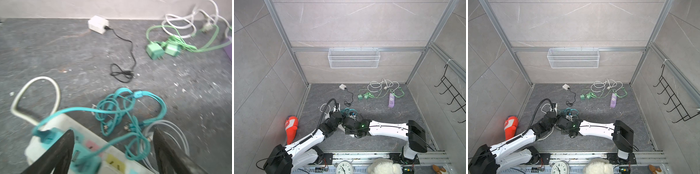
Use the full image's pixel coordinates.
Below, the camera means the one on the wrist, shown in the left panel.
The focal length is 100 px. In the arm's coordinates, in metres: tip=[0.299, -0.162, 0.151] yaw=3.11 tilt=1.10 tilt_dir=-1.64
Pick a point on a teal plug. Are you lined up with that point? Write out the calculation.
Teal plug: at (83, 159)
Spot straight below the gripper: (108, 147)
Gap right in the picture ≈ -0.035 m
Gap up in the picture ≈ -0.015 m
Picture right, in the arm's axes = (cos(yaw), sin(yaw)) = (cos(3.11), sin(3.11)) = (-1.000, 0.032)
Picture up, in the arm's axes = (-sin(yaw), cos(yaw)) = (-0.032, -1.000)
Move = gap right × picture right + gap up × picture up = -0.035 × (-1.000, 0.032) + (-0.015) × (-0.032, -1.000) = (0.035, 0.014) m
Goal = tip + move = (0.299, -0.162) + (0.035, 0.014) = (0.334, -0.148) m
Length of the move = √(0.035² + 0.014²) = 0.038 m
Lined up (within 0.02 m)? 0.038 ≥ 0.02, so no
